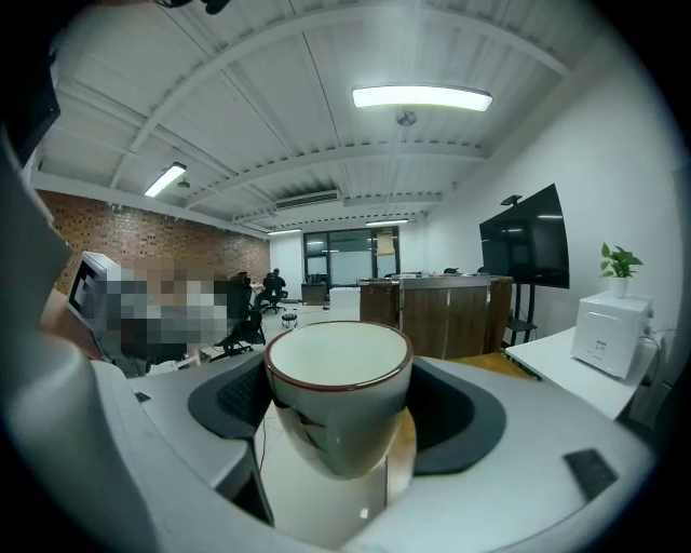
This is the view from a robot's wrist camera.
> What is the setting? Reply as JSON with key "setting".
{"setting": "office"}
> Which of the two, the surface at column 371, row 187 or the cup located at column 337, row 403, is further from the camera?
the surface at column 371, row 187
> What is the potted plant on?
A white box-shaped object
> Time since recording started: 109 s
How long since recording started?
109 s
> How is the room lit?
It is lit by bright white lights on the ceiling.
